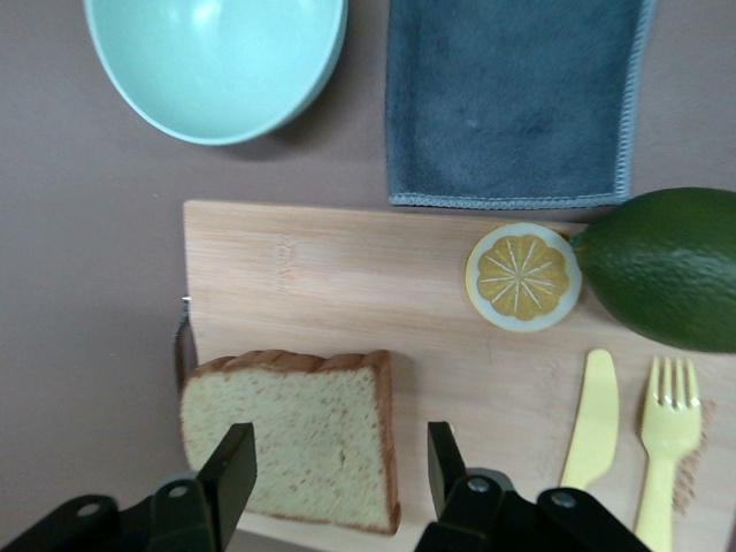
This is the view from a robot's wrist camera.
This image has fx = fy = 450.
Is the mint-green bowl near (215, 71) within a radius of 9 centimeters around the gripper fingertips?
no
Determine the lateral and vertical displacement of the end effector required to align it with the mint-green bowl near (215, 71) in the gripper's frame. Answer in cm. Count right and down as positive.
(-7.6, -16.5)
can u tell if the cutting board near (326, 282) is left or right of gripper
left
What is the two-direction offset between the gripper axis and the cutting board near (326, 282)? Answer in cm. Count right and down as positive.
(-1.5, -4.5)
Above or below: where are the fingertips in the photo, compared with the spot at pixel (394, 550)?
above
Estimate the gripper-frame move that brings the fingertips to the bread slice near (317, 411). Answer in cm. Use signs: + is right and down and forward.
(-2.0, 3.2, 9.9)
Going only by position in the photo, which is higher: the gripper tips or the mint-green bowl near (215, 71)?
the mint-green bowl near (215, 71)
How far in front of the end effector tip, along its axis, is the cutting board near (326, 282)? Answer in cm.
10.6
